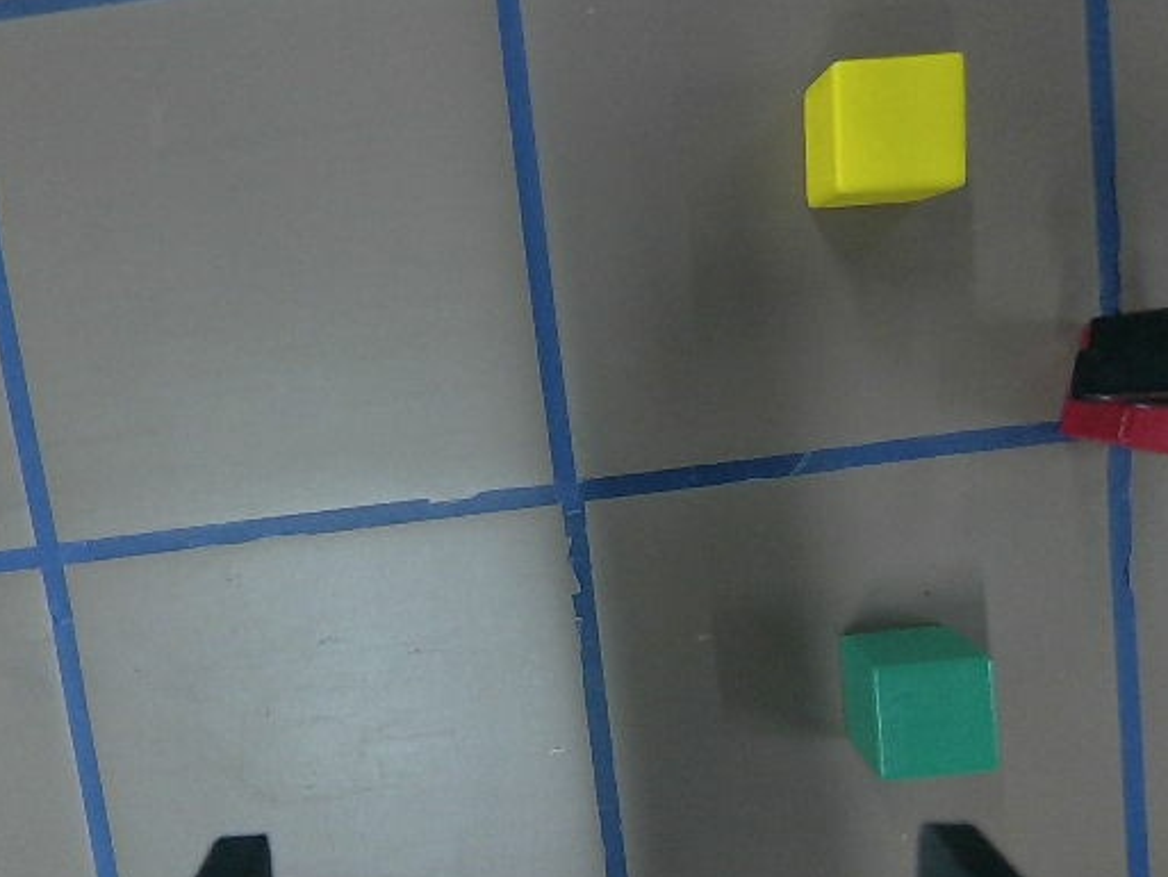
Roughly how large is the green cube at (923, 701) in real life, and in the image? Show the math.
Physical size ≈ 6.0 cm
Endpoints: (845, 707), (993, 697)
Apparent size = √((993 − 845)² + (707 − 697)²) = 148 px
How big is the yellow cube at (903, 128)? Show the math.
Physical size ≈ 5.9 cm
Endpoints: (807, 132), (964, 127)
Apparent size = √((964 − 807)² + (132 − 127)²) = 157 px
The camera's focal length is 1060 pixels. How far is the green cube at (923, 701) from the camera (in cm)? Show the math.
Distance from the camera = focal length × physical size / apparent size = 1060 × 6.0 / 148 = 43.0 cm
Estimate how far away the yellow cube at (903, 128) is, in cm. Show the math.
Distance from the camera = focal length × physical size / apparent size = 1060 × 5.9 / 157 = 39.8 cm
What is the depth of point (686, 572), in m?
0.475
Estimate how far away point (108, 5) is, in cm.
45.1
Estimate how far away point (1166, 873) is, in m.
0.486
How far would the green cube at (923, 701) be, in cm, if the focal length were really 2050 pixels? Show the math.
Distance from the camera = focal length × physical size / apparent size = 2050 × 6.0 / 148 = 83.1 cm
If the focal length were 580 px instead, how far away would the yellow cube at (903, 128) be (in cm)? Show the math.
Distance from the camera = focal length × physical size / apparent size = 580 × 5.9 / 157 = 21.8 cm
